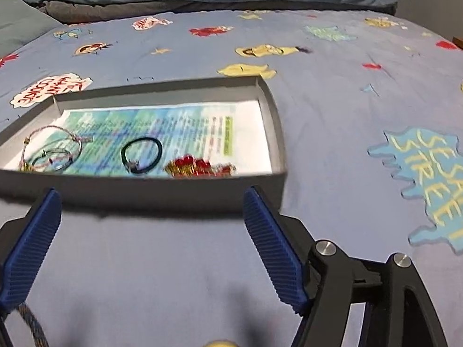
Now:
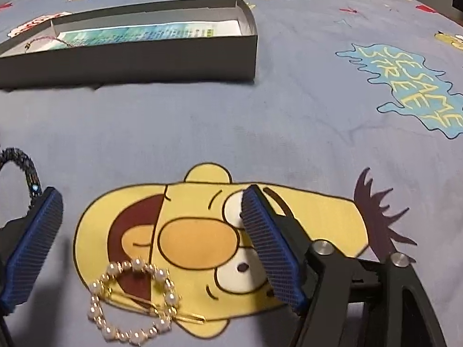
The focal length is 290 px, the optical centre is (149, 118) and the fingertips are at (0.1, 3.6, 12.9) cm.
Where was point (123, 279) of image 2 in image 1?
out of view
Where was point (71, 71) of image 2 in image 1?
[73, 196]
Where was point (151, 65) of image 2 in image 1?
[162, 201]
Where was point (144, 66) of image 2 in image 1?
[154, 201]
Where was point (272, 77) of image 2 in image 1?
[300, 207]
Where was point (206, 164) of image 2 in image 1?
[220, 342]
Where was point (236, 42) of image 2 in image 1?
[261, 182]
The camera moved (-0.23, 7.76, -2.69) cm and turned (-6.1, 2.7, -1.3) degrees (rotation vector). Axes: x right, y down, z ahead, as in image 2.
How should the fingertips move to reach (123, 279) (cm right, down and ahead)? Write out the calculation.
In image 1: out of view, so can't triangulate
Depth ~ 11.3 cm
Right of the camera ~ -1.1 cm
Down from the camera ~ 7.1 cm
From the fingertips = (right, down, depth) - fingertips = (-1.1, 7.1, 11.3) - (0.1, 3.6, 12.9) = (-1.2, 3.5, -1.6) cm
If I closed now, would that point be between the fingertips? no
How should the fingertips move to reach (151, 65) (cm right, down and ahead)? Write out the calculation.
In image 1: (162, 201)
Lens distortion: small
With the camera's turn undone = (162, 201) rotated by (6.1, -2.7, 1.3) degrees = (147, 169)
Disparity in y = 169 - 65 = 104 px
Pixels from centre = 169 - 118 = 51 px
Depth = (focal length * move down - pixels from centre * move ahead) / disparity = (290 * 7.76 - 51 * (-2.69)) / 104 = (2250.4 - (-137.19)) / 104 = 2387.59 / 104 = 23.0 cm
Right of the camera = (x - centre x) * depth / focal length = (151 - 149) * 23.0 / 290 = 0.2 cm
Down from the camera = (y - centre y) * depth / focal length = (65 - 118) * 23.0 / 290 = -4.2 cm
From the fingertips = (right, down, depth) - fingertips = (0.2, -4.2, 23.0) - (0.1, 3.6, 12.9) = (0.1, -7.8, 10.1) cm
If I closed now, would that point be between the fingertips? no
